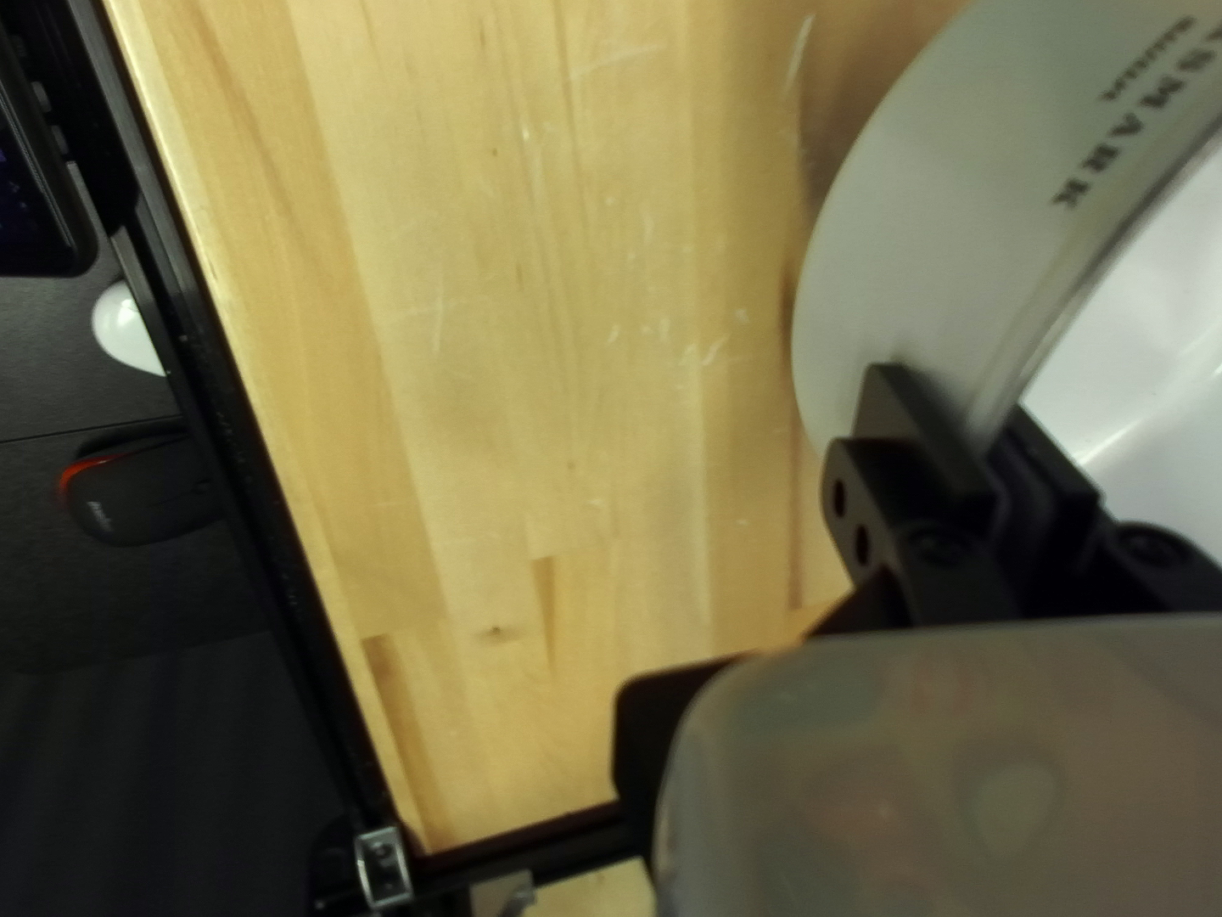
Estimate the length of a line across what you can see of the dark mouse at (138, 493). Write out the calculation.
Physical size ≈ 7.0 cm
Edges: (120, 428), (152, 543)
Apparent size = √((152 - 120)² + (543 - 428)²) = 119 px
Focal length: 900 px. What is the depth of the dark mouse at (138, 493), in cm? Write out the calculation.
Depth = focal length × physical size / apparent size = 900 × 7.0 / 119 = 52.9 cm
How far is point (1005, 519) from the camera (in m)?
0.118
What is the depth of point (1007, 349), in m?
0.128
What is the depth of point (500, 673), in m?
0.372
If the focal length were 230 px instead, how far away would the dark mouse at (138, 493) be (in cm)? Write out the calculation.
Depth = focal length × physical size / apparent size = 230 × 7.0 / 119 = 13.5 cm
